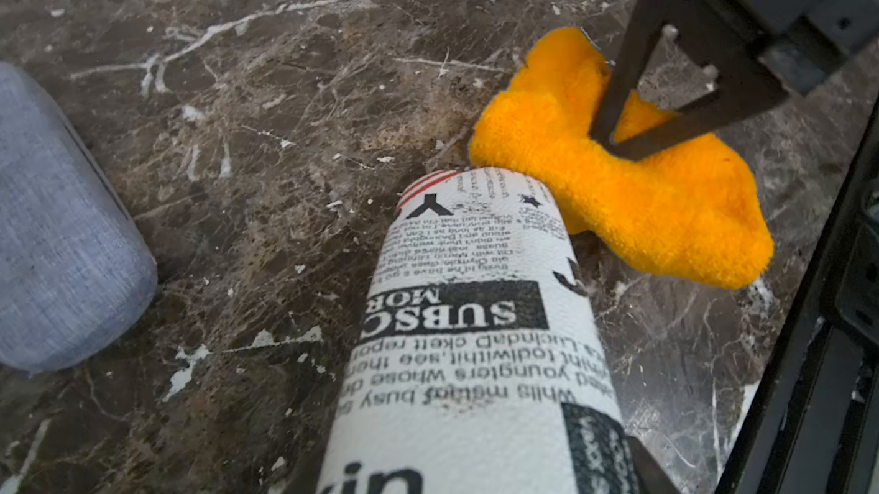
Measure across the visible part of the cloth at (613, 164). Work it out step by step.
Real span ≈ 13.2 cm
Endpoints: (510, 85), (758, 277)
Span in pixels = √((758 − 510)² + (277 − 85)²) = 314 px
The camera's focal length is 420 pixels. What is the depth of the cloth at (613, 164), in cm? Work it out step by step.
Distance from the camera = focal length × real span ÷ span in pixels = 420 × 13.2 ÷ 314 = 17.7 cm
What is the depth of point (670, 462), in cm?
20.6
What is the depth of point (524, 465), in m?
0.069
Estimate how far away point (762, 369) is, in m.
0.236
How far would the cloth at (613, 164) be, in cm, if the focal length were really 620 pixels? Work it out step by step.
Distance from the camera = focal length × real span ÷ span in pixels = 620 × 13.2 ÷ 314 = 26.1 cm
